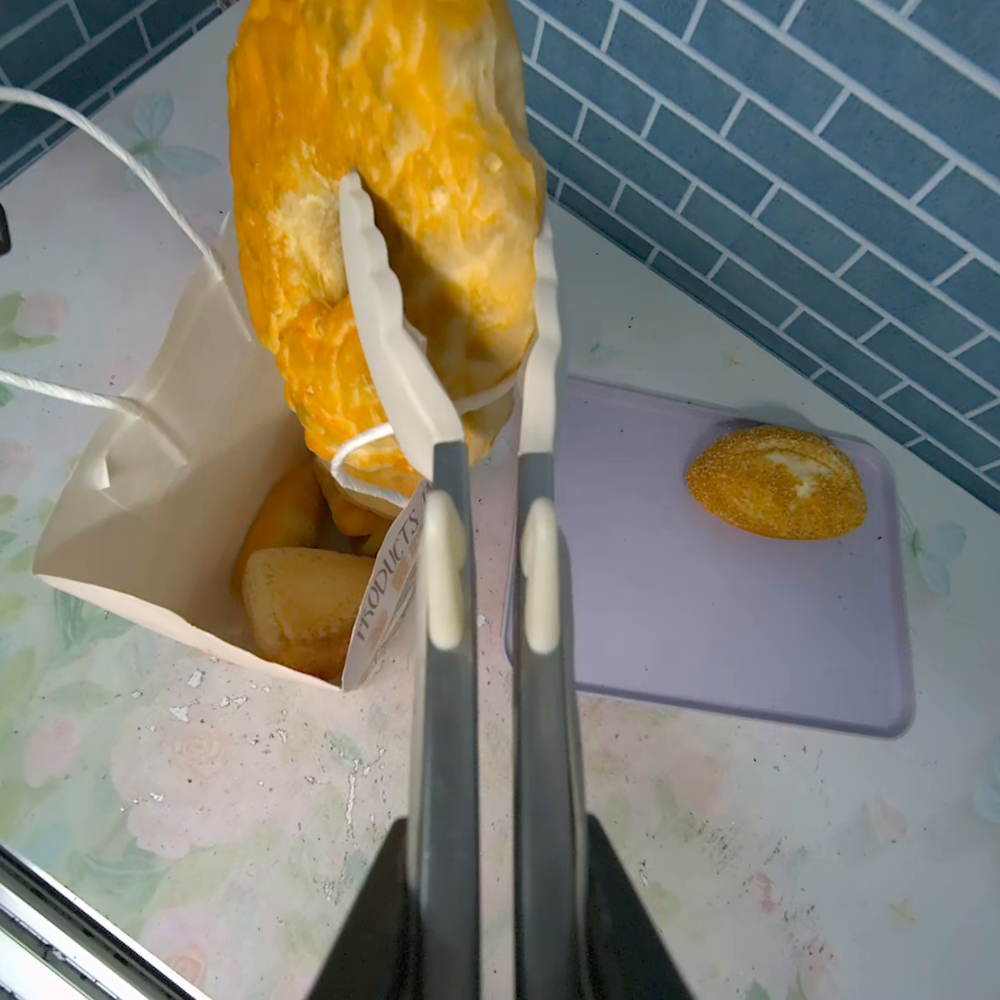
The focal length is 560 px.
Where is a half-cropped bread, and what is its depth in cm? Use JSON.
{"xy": [771, 481], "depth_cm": 50.0}
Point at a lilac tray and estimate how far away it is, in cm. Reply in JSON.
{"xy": [721, 619], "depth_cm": 51.1}
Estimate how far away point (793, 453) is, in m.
0.501
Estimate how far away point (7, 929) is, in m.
0.377
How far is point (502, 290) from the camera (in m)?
0.148
